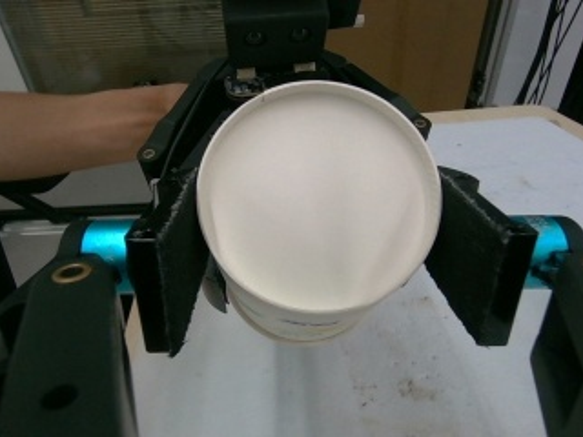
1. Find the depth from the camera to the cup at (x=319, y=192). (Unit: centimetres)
9 cm
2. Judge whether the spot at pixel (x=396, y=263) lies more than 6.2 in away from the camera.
No
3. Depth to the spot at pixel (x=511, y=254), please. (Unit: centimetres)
7 cm
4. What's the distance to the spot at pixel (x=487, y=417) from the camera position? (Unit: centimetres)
22 cm
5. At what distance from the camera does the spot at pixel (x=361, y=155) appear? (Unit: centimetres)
9 cm
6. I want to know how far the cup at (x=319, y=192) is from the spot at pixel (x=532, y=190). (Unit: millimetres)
406 mm
